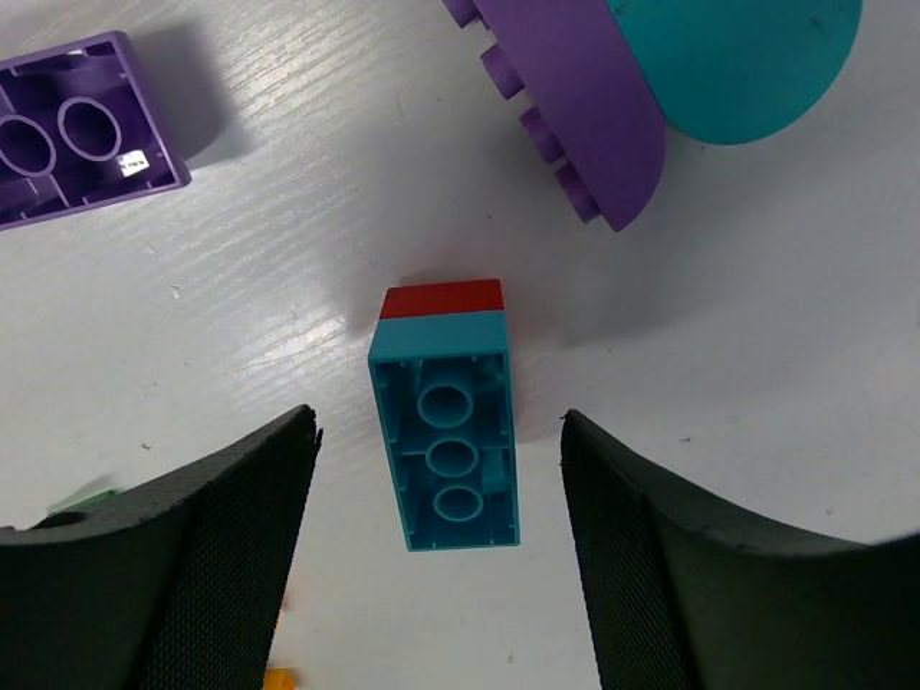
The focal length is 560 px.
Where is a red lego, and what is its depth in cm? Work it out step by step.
Pixel: (470, 295)
Edge pixels: (384, 303), (500, 294)
Apparent size = sqrt((500 - 384)^2 + (303 - 294)^2) = 116 px
Real size: about 3.1 cm
Distance from the camera = focal length * real size / apparent size = 560 * 3.1 / 116 = 15.0 cm
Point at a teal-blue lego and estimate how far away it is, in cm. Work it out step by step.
Pixel: (439, 367)
Edge pixels: (384, 436), (512, 427)
Apparent size = sqrt((512 - 384)^2 + (436 - 427)^2) = 128 px
Real size: about 3.0 cm
Distance from the camera = focal length * real size / apparent size = 560 * 3.0 / 128 = 13.1 cm
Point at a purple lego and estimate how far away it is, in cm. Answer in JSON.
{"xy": [84, 144], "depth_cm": 12.3}
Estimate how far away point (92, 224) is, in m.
0.154
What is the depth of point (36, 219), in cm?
12.9
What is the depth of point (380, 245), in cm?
15.5
